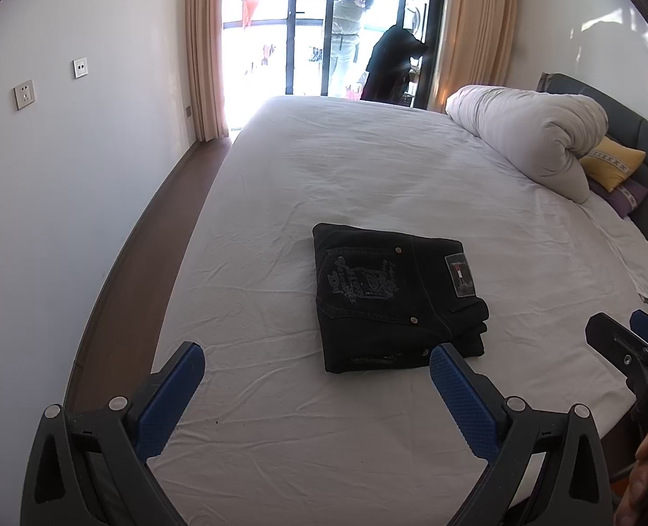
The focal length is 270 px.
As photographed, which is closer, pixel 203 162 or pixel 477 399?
pixel 477 399

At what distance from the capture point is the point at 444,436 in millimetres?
257

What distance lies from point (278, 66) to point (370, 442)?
314.0cm

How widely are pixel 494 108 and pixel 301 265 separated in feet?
4.398

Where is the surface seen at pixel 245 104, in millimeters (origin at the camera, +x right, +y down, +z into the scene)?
(-879, -1787, 2602)

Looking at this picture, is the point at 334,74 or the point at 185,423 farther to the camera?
the point at 334,74

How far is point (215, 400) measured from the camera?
27.6 centimetres

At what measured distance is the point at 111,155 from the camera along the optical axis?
1137mm

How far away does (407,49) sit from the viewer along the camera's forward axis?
5.755 ft

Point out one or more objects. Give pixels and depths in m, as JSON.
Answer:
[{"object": "white bed sheet", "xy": [370, 180], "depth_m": 0.692}, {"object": "wood floor strip", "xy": [138, 265], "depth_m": 1.442}]

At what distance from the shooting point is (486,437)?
0.209 feet

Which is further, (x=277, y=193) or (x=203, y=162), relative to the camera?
(x=203, y=162)

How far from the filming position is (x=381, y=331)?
0.321 metres

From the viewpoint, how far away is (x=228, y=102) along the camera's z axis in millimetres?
2532

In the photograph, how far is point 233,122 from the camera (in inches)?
107.55

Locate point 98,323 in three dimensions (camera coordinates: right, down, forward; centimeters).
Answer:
(-127.1, 33.9, 111.4)

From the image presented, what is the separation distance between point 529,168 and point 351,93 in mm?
2307

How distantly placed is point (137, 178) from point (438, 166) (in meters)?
1.829
